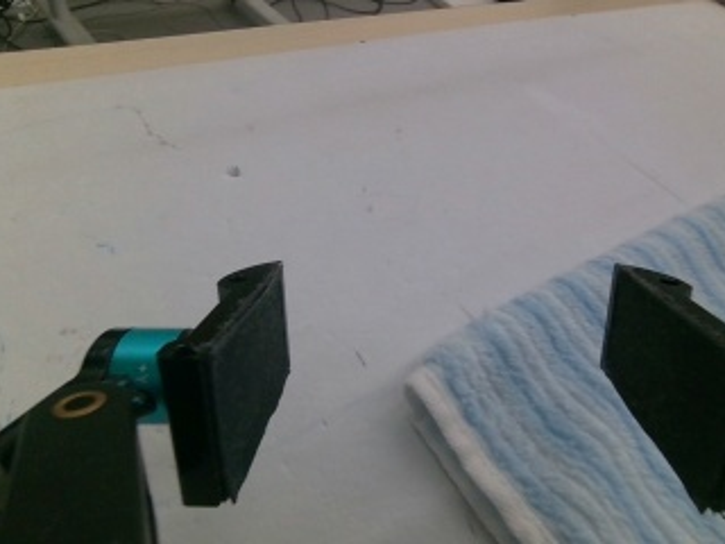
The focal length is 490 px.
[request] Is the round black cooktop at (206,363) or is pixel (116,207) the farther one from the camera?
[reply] I can't see the round black cooktop here.
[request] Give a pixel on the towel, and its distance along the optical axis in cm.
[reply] (551,418), 15 cm
